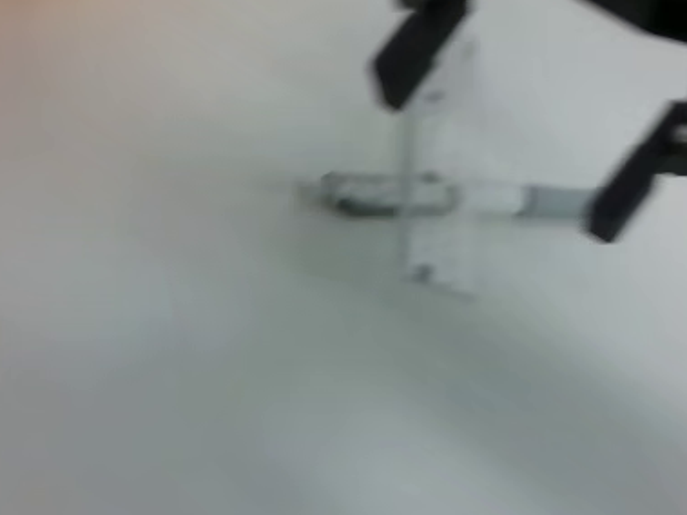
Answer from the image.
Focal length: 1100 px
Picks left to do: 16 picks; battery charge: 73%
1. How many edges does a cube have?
A cube has 12 edges.
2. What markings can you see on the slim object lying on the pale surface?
It has dark, blurry markings along one part, next to a plain white section and a grey end.
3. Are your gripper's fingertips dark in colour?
Yes, they look black.
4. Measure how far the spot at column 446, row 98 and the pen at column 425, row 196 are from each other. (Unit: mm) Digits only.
66
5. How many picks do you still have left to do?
You have 16 picks left to do.
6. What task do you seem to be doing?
Reaching to pick up a slim, pen-like object.
